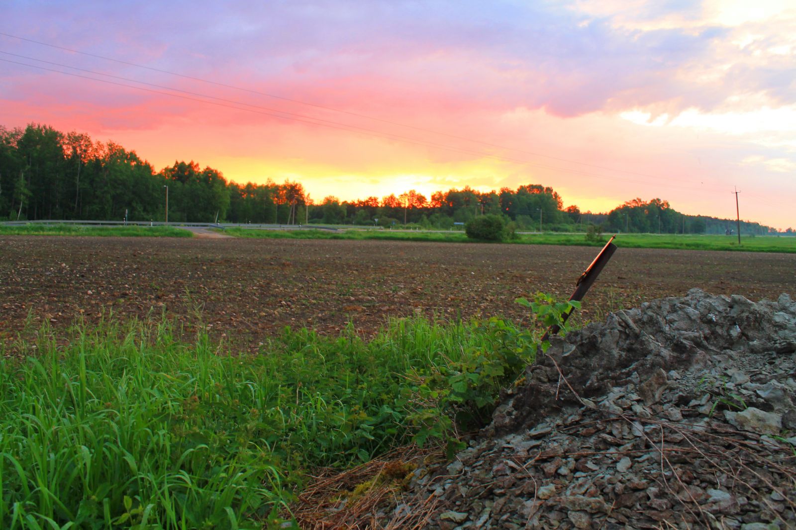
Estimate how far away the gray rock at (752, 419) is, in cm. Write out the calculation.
Edges: (724, 414), (781, 426)
Physical size ≈ 24.7 cm
Size in pixels = √((781 − 724)² + (426 − 414)²) = 58 px
Focal length ≈ 520 px
Distance from the camera = focal length × physical size / size in pixels = 520 × 24.7 / 58 = 221.4 cm
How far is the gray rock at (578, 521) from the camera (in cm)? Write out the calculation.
Edges: (569, 519), (591, 519)
Physical size ≈ 8.2 cm
Size in pixels = 591 − 569 = 22 px
Distance from the camera = focal length × physical size / size in pixels = 520 × 8.2 / 22 = 193.8 cm
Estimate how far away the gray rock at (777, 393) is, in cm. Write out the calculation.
Edges: (766, 383), (785, 410)
Physical size ≈ 14.5 cm
Size in pixels = √((785 − 766)² + (410 − 383)²) = 33 px
Distance from the camera = focal length × physical size / size in pixels = 520 × 14.5 / 33 = 228.5 cm
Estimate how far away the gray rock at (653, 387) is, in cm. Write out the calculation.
Edges: (642, 399), (667, 375)
Physical size ≈ 16.7 cm
Size in pixels = √((667 − 642)² + (399 − 375)²) = 35 px
Distance from the camera = focal length × physical size / size in pixels = 520 × 16.7 / 35 = 248.1 cm
